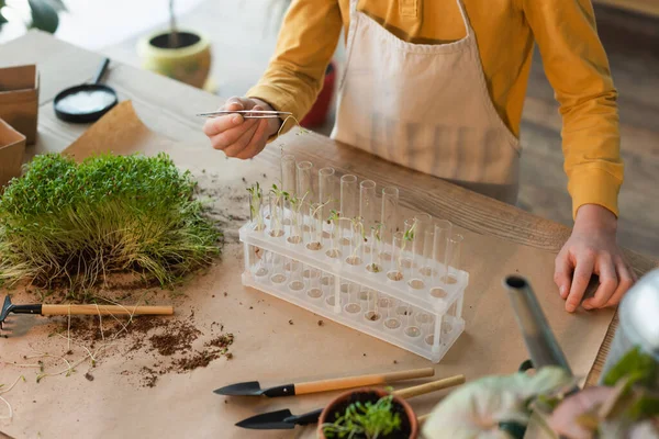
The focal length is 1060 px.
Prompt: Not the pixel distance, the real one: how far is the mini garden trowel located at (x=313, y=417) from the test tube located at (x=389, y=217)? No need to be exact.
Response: Approx. 10 inches.

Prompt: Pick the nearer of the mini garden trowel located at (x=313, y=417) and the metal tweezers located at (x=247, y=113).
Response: The mini garden trowel.

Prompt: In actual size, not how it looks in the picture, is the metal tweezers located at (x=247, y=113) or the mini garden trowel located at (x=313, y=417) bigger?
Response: The mini garden trowel.

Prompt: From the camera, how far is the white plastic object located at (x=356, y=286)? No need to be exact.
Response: Approx. 41 inches.

